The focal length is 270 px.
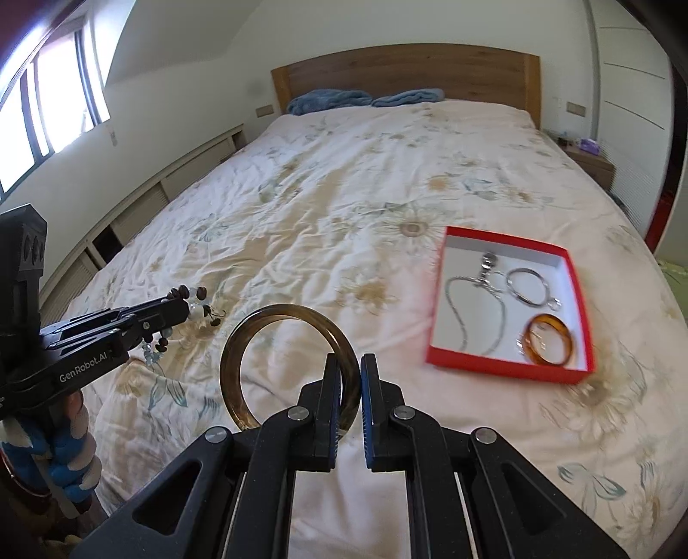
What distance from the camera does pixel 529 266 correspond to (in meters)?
0.334

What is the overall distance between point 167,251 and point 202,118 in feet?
5.187

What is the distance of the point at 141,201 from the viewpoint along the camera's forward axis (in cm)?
118.8

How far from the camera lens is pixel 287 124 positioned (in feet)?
4.241

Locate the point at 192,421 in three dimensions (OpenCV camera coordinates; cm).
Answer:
(-19.1, 15.5, 25.3)

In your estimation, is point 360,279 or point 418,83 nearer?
point 360,279

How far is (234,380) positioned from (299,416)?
65mm

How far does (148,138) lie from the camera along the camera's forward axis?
106.3 cm

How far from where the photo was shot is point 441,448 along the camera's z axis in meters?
0.061

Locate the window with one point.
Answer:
[47,106]

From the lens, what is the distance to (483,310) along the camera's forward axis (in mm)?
306

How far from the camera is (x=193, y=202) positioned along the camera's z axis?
2.682 feet

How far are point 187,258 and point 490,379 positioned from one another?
58.3 cm

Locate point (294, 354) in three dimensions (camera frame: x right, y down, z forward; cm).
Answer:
(-6.7, 7.4, 31.3)

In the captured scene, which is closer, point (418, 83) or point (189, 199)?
point (189, 199)

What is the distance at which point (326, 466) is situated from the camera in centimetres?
6.4

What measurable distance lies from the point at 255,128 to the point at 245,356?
224.5 centimetres

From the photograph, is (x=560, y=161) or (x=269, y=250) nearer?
(x=269, y=250)
